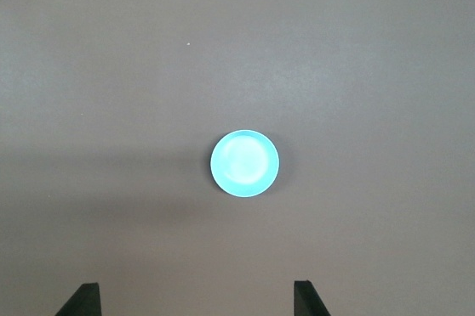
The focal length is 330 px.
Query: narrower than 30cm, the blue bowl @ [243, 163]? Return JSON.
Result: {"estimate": true}
